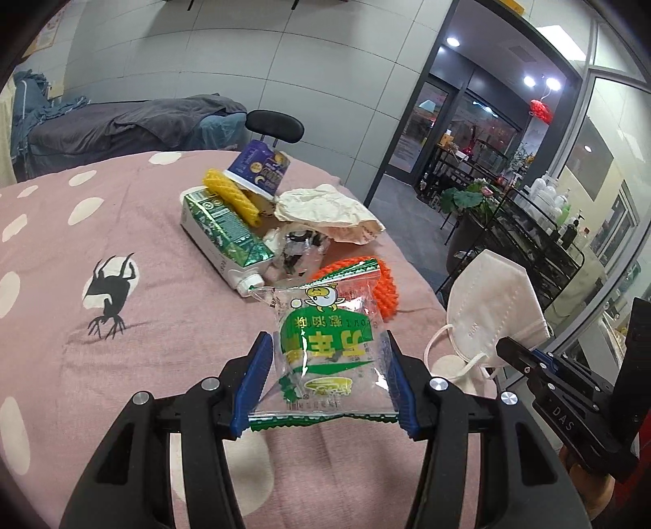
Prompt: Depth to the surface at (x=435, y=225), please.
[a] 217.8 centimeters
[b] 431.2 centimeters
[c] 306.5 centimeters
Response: c

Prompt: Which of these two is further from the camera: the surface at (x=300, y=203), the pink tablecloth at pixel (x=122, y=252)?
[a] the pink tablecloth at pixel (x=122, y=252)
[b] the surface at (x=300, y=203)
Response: b

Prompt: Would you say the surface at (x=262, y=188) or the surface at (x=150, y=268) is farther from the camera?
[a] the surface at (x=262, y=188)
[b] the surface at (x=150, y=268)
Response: a

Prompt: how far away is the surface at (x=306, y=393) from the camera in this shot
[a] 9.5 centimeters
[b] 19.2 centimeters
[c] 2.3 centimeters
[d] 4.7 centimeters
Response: a

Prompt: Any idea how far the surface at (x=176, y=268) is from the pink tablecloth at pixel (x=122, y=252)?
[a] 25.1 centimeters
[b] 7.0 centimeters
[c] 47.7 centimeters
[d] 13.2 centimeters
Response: b

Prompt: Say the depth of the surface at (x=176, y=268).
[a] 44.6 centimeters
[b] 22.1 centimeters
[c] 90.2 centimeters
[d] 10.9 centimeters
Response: b

